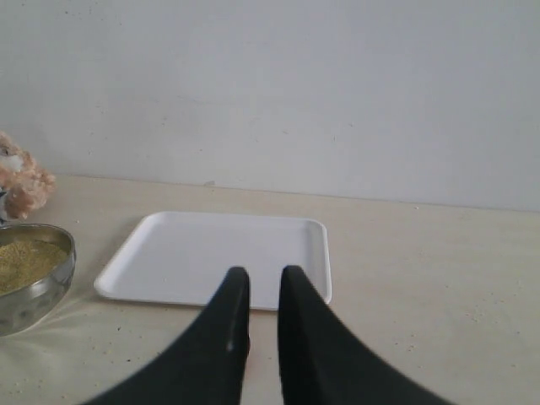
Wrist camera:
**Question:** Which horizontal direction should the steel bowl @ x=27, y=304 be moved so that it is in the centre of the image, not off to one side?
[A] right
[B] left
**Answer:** [A] right

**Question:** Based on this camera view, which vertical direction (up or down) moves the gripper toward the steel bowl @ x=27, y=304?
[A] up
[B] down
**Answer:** [B] down

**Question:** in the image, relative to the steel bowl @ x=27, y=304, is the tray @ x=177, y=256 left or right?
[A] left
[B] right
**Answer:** [B] right

